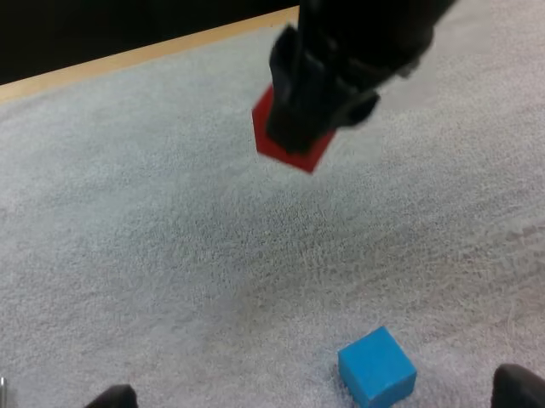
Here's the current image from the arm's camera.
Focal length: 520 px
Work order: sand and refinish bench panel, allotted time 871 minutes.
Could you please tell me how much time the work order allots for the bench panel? The work order allots 871 minutes.
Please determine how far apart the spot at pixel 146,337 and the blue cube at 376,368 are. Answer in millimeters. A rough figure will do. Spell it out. one hundred seventy-nine millimetres
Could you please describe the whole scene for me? A blue cube rests on a grey, textured surface, while a red block is partly hidden behind a dark, blurry gripper-like object at the top. A light wood-coloured edge runs along the upper left, with a black area beyond it. Parts of other dark objects show at the bottom edge and the lower right.
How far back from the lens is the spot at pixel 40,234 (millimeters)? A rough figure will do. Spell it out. four hundred sixty-four millimetres
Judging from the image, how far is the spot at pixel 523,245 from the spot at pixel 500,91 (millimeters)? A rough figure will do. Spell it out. one hundred seventy-six millimetres
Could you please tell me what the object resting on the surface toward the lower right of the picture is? A blue cube
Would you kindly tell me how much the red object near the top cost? The photo can't show its price.
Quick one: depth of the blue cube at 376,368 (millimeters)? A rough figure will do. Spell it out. three hundred thirty-two millimetres
